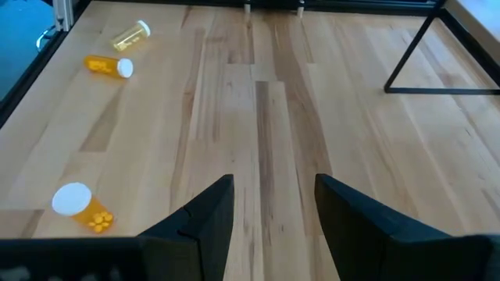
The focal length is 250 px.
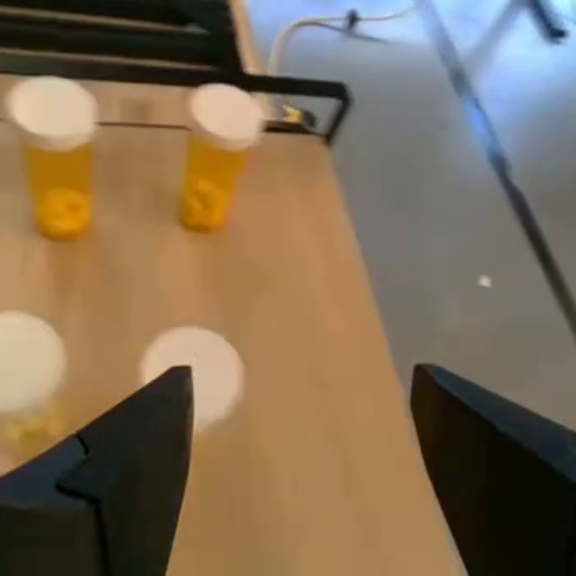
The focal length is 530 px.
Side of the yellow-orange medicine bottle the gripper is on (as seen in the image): right
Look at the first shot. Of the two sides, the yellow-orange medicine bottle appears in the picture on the left.
